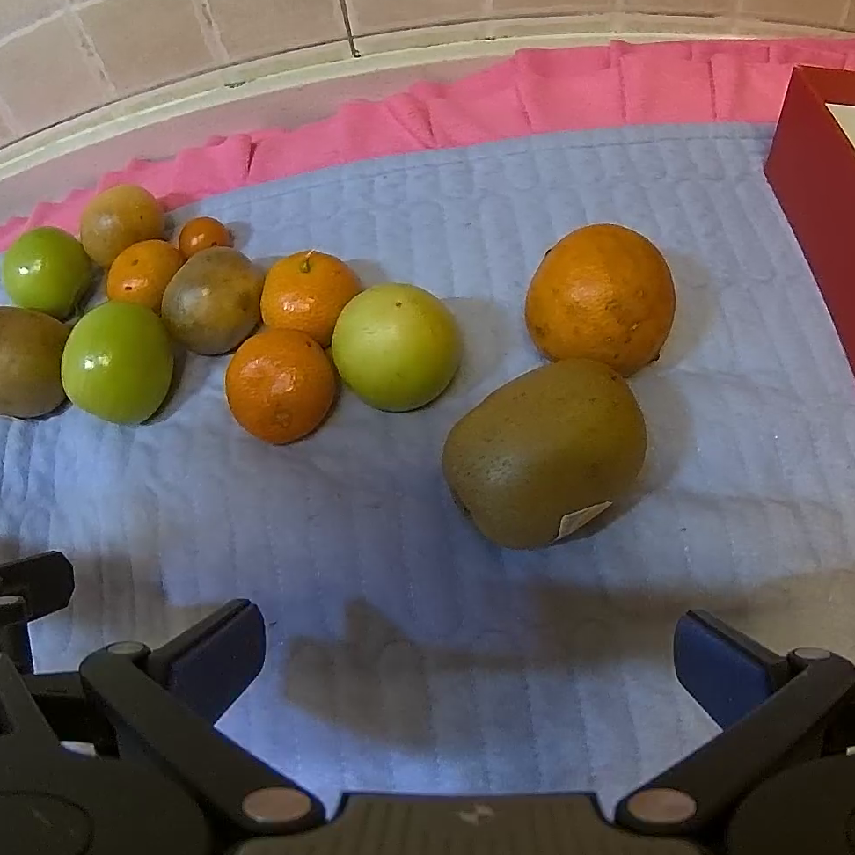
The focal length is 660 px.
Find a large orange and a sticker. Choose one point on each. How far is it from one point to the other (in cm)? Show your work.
Large orange: pixel (600, 299), depth ~ 20.7 cm
Sticker: pixel (583, 518), depth ~ 19.6 cm
Offset across the image ~ 7.0 cm
Depth offset = 20.7 - 19.6 = 1.1 cm
Distance = sqrt(offset across the image**2 + depth offset**2) = sqrt(7.0**2 + 1.1**2) = 7.1 cm
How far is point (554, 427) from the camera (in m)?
0.19
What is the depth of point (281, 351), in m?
0.22
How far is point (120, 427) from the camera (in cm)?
24.7
